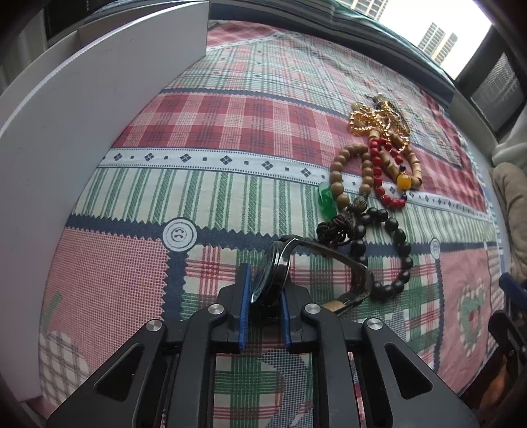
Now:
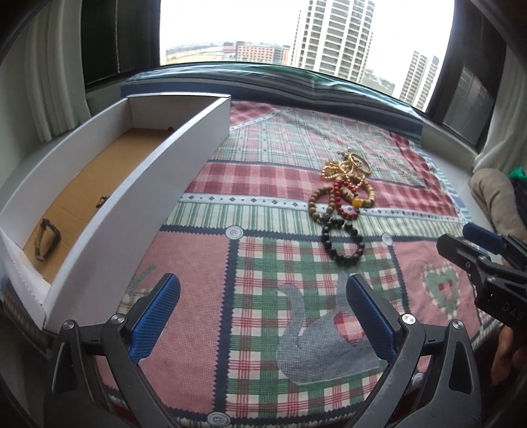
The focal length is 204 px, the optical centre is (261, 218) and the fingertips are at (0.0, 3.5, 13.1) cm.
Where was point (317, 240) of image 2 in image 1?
[342, 254]
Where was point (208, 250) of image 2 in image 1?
[131, 274]
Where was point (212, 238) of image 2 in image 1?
[137, 247]
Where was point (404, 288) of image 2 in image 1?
[442, 327]
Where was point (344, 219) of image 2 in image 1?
[386, 209]
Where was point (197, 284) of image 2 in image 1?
[115, 341]
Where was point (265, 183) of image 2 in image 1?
[253, 127]
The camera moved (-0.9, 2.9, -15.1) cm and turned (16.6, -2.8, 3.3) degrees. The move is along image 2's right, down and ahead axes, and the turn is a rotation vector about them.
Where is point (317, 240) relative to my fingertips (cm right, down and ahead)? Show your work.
Same point in image 1: (342, 254)
Lens distortion: small
Without the rotation = (342, 254) rotated by (-16.6, 2.8, -3.3) degrees = (367, 316)
Disparity in y = 316 − 240 = 76 px
Pixels from centre = 316 − 218 = 98 px
Depth = (focal length × move down − pixels from centre × move ahead) / disparity = (204 × 2.9 − 98 × (-15.1)) / 76 = (591.6 − (-1479.8)) / 76 = 2071.4 / 76 = 27.3 cm
Right of the camera ≈ 7.6 cm
Down from the camera ≈ 3.1 cm
Offset = (right, down, depth) − fingertips = (7.6, 3.1, 27.3) − (0.0, 3.5, 13.1) = (7.6, -0.4, 14.2) cm
Would closing now pinch that exact spot? no
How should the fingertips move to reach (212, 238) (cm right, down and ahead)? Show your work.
Same point in image 1: (137, 247)
Lens distortion: large, but it has little effect on this depth
Without the rotation = (137, 247) rotated by (-16.6, 2.8, -3.3) degrees = (143, 317)
Disparity in y = 317 − 238 = 79 px
Pixels from centre = 317 − 218 = 99 px
Depth = (focal length × move down − pixels from centre × move ahead) / disparity = (204 × 2.9 − 99 × (-15.1)) / 79 = (591.6 − (-1494.9)) / 79 = 2086.5 / 79 = 26.4 cm
Right of the camera ≈ -6.5 cm
Down from the camera ≈ 2.7 cm
Offset = (right, down, depth) − fingertips = (-6.5, 2.7, 26.4) − (0.0, 3.5, 13.1) = (-6.5, -0.8, 13.3) cm
Would closing now pinch that exact spot? no
